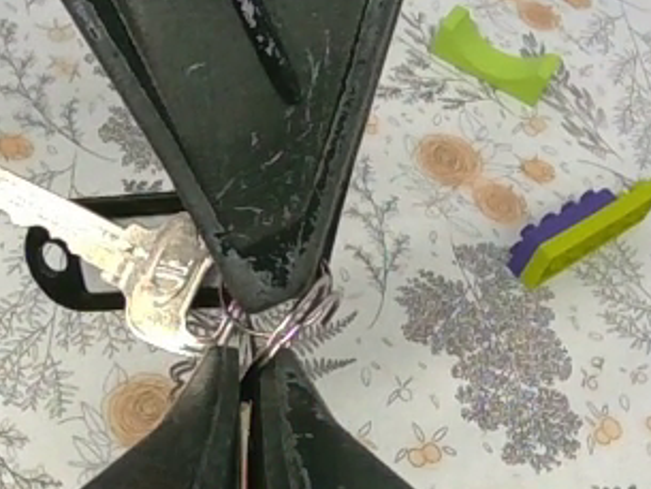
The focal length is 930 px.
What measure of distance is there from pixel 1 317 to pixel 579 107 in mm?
379

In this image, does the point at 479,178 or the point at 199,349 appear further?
the point at 479,178

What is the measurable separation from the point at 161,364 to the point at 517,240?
214 millimetres

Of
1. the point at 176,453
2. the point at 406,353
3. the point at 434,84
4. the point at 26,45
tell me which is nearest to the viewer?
the point at 176,453

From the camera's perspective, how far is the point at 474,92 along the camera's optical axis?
59.3 centimetres

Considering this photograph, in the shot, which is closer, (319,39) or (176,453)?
(176,453)

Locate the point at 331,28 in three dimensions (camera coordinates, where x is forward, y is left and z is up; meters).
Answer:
(0.144, -0.001, 0.033)

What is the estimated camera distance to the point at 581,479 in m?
0.45

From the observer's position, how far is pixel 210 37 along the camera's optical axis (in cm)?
14.4

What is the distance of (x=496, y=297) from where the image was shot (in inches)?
19.81

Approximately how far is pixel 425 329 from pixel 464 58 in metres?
0.20

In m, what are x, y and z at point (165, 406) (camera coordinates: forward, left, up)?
(0.429, 0.076, -0.076)

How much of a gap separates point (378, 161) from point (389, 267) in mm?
75

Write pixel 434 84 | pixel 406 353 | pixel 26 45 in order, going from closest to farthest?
pixel 406 353 → pixel 26 45 → pixel 434 84

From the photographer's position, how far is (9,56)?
53.6 centimetres

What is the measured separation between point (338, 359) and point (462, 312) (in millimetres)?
76

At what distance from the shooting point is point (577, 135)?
0.59 metres

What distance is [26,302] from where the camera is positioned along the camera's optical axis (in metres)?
0.45

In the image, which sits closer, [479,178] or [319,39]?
[319,39]

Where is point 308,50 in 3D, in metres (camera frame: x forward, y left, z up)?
(0.144, 0.003, 0.030)

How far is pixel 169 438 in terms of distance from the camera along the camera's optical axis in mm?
102

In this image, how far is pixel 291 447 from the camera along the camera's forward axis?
98 millimetres

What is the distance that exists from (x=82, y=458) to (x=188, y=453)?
1.092 feet
